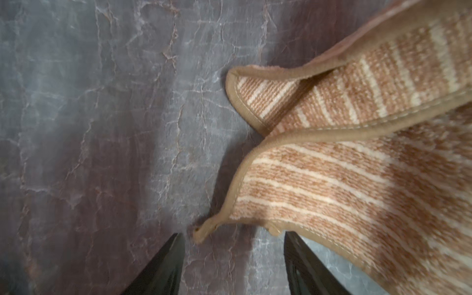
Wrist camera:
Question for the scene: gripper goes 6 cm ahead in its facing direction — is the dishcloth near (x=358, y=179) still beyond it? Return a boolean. false
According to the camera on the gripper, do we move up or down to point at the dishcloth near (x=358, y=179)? up
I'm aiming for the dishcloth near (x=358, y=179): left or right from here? right
